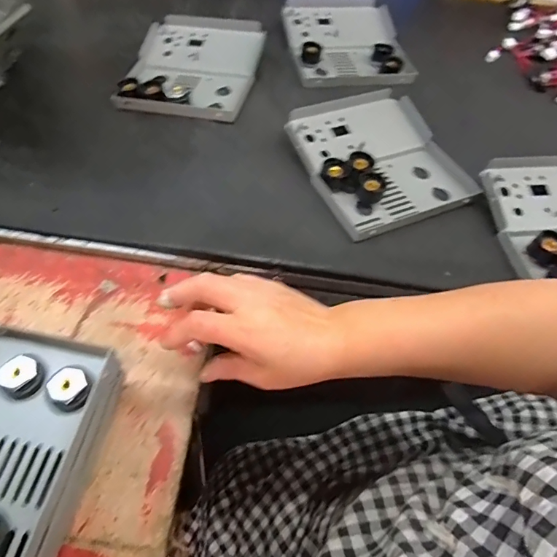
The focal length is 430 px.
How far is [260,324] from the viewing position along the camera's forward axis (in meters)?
0.281

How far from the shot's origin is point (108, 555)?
0.282 meters

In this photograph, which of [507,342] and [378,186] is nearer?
[507,342]

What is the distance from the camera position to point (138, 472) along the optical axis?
309 mm

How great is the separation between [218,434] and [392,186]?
43.8 centimetres

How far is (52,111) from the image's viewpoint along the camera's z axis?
0.506 metres

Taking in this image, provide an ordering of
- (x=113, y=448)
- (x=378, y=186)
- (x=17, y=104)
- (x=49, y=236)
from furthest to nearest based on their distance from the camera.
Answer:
(x=17, y=104) → (x=378, y=186) → (x=49, y=236) → (x=113, y=448)

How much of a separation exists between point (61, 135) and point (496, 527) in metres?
0.533

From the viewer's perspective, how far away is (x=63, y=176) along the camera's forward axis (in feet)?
1.443

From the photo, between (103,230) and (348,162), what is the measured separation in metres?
0.263

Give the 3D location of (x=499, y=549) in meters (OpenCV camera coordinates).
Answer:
(0.107, 0.132, 0.217)

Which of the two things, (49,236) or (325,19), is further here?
(325,19)

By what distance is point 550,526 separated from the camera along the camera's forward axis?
0.187 m

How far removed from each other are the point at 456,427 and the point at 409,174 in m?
0.271

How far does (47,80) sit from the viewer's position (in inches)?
21.21

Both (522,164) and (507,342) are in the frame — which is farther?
(522,164)

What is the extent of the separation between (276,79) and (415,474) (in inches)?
19.09

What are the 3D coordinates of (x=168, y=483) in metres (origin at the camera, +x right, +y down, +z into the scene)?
(-0.081, 0.149, 0.309)

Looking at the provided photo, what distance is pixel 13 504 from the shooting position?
247 mm

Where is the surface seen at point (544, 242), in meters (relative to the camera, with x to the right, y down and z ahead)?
(0.256, -0.035, 0.430)

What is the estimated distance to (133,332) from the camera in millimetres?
370

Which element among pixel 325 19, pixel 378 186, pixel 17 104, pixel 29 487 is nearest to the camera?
pixel 29 487

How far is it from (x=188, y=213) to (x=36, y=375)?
0.226 metres
